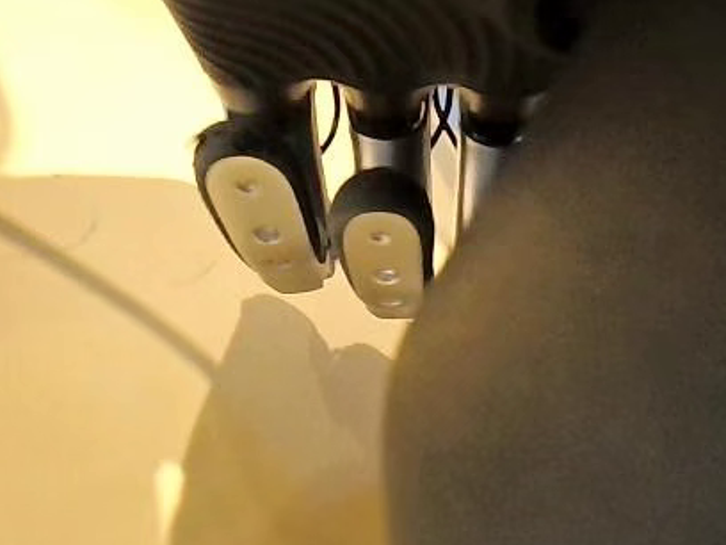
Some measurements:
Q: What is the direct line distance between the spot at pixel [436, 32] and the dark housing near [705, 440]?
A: 55 millimetres
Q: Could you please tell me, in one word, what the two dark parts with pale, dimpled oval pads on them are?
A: Fingers
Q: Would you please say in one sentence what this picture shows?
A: Dark gripper fingers with pale, dimpled pads hang over a pale, yellow-lit surface with shadows on it, while a large, blurry dark shape fills the right side.
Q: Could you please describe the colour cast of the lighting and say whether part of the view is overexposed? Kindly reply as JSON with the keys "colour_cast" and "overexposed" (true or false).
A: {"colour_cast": "warm yellow", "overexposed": true}
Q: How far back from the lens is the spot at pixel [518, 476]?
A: 59 millimetres
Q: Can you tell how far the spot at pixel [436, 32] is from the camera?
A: 69 millimetres
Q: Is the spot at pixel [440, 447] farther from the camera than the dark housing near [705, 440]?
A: Yes
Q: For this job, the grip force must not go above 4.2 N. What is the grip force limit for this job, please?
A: 4.2 N
